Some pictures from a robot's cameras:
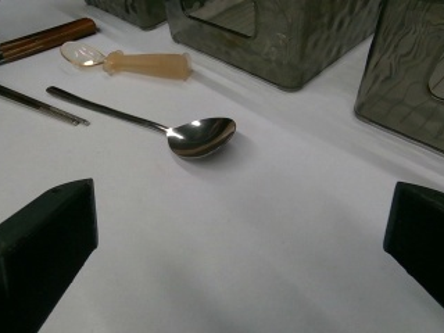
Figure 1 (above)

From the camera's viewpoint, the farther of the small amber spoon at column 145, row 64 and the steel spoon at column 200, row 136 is the small amber spoon.
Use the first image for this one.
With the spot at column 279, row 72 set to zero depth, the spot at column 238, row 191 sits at -5.1 cm.
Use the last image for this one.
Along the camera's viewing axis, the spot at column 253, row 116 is 20.9 cm out.
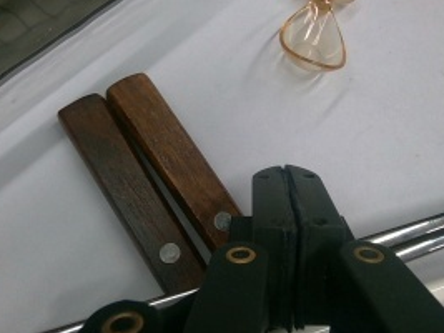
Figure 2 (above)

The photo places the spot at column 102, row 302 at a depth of 10.8 cm.
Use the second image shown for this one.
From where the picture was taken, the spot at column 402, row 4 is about 16.2 cm away.
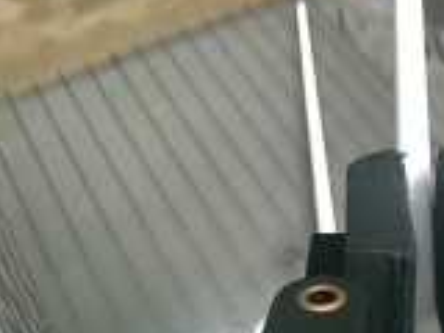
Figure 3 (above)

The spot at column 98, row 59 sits 25.8 cm from the camera.
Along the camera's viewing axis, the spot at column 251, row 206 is 21.5 cm out.
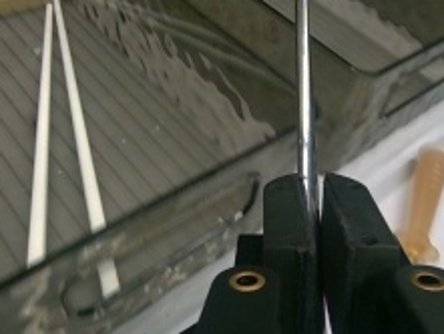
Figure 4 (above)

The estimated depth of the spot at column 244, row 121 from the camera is 23.0 cm.
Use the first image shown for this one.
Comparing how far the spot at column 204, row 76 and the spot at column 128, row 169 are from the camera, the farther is the spot at column 204, row 76.
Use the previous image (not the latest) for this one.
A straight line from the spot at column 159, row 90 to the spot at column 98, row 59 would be 3.0 cm long.
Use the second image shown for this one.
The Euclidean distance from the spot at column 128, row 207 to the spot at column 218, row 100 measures 5.3 cm.
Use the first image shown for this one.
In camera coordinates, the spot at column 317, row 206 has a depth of 15.8 cm.
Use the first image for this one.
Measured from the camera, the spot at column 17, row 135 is 21.9 cm away.
